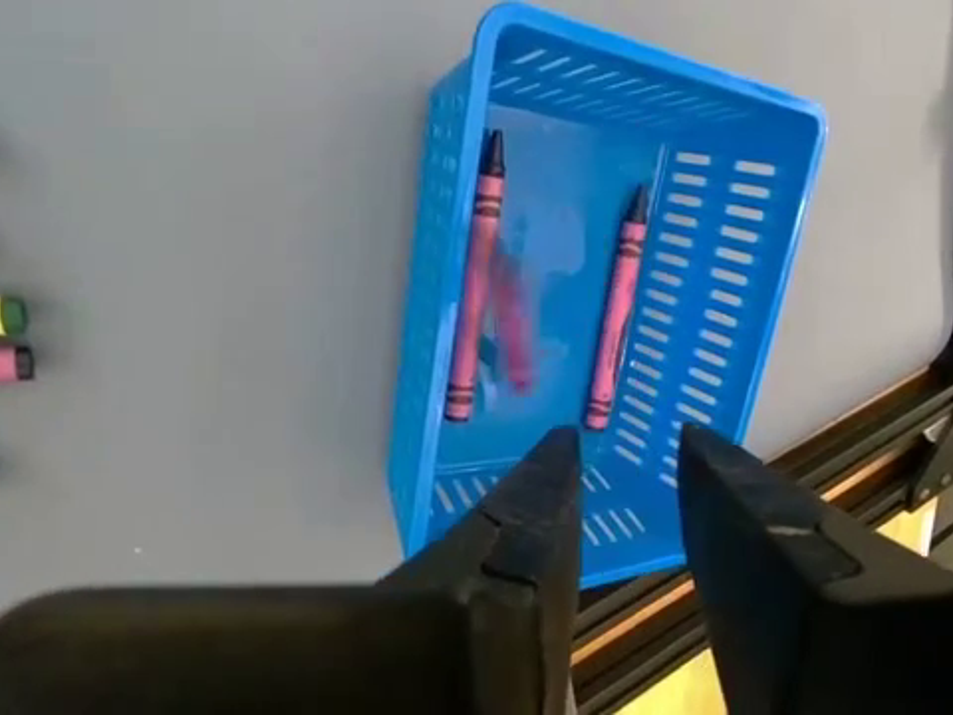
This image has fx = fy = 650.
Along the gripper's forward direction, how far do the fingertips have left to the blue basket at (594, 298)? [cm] Around 12.9cm to go.
